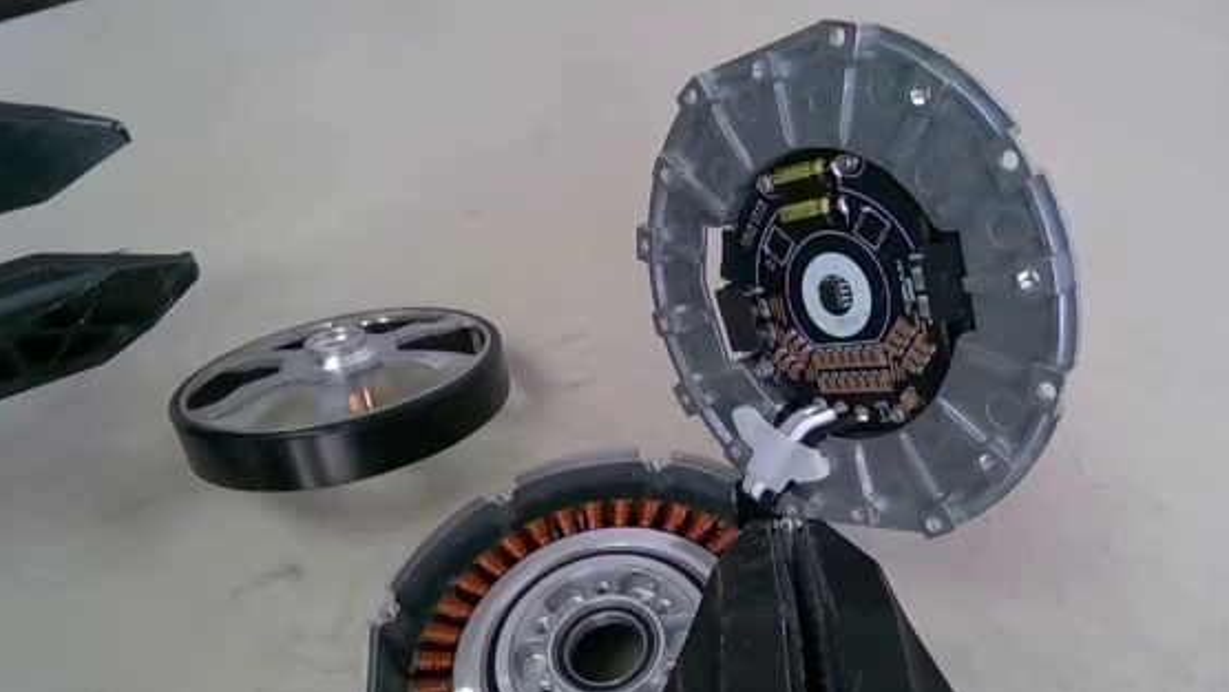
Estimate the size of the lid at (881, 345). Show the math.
Actual size: about 8.5 cm
Opposite edges: (786, 38), (939, 532)
Size in the image = sqrt((939 - 786)^2 + (532 - 38)^2) = 517 px
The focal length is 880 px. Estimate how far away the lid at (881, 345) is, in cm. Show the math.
Distance = focal length * actual size / size in the image = 880 * 8.5 / 517 = 14.5 cm
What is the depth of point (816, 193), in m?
0.153
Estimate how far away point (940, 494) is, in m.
0.149
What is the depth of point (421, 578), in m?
0.180
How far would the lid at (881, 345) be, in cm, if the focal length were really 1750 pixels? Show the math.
Distance = focal length * actual size / size in the image = 1750 * 8.5 / 517 = 28.8 cm
